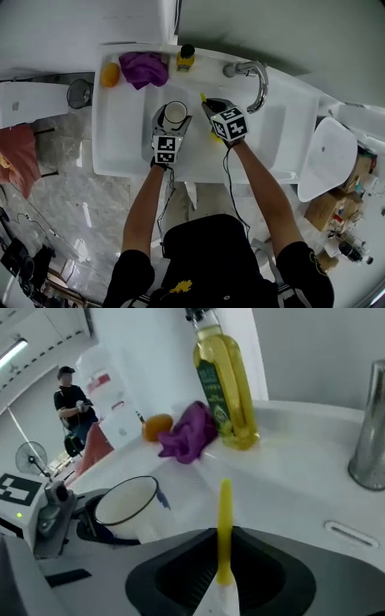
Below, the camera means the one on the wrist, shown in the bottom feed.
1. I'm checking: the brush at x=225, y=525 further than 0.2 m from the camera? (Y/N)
N
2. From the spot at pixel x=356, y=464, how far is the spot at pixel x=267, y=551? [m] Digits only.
0.119
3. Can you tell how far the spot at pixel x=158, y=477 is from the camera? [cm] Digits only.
26.7
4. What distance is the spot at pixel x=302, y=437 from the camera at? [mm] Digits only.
147
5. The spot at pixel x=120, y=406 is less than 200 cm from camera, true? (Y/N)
Y
